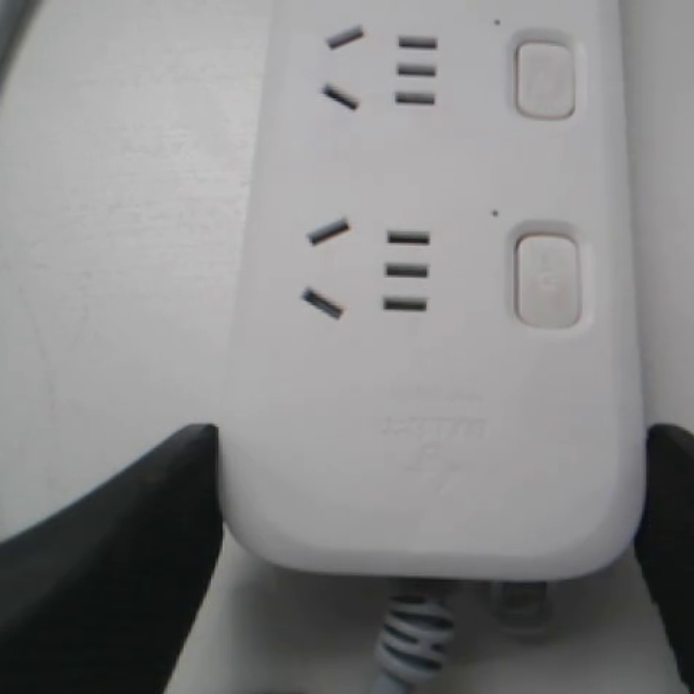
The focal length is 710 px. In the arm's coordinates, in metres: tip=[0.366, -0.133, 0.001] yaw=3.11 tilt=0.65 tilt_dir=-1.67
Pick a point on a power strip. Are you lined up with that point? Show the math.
Power strip: at (431, 320)
Where the gripper would land, going straight down: (438, 504)
Offset right in the image ≈ -0.002 m
Offset up in the image ≈ 0.029 m
Image right, in the arm's axes = (cos(yaw), sin(yaw)) = (cos(3.11), sin(3.11)) = (-1.000, 0.032)
Image up, in the arm's axes = (-sin(yaw), cos(yaw)) = (-0.032, -1.000)
Move = offset right × image right + offset up × image up = -0.002 × (-1.000, 0.032) + 0.029 × (-0.032, -1.000) = (0.001, -0.029) m
Target = tip + move = (0.366, -0.133) + (0.001, -0.029) = (0.367, -0.162) m
Distance to move = √(0.001² + (-0.029)²) = 0.029 m
Lined up (within 0.02 m)? 0.029 ≥ 0.02, so no
